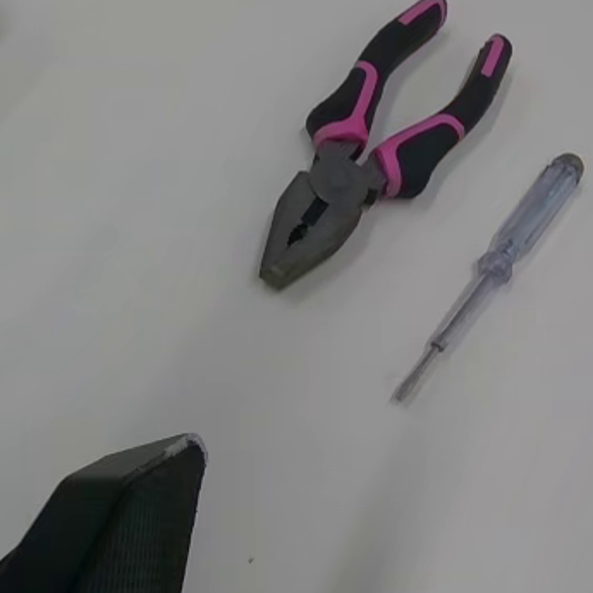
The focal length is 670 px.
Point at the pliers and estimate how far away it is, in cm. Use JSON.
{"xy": [318, 210], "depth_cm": 22.2}
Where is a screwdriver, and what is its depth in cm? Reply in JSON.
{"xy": [559, 179], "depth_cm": 26.0}
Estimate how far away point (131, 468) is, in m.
0.08
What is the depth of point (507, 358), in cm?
23.8
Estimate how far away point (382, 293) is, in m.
0.23
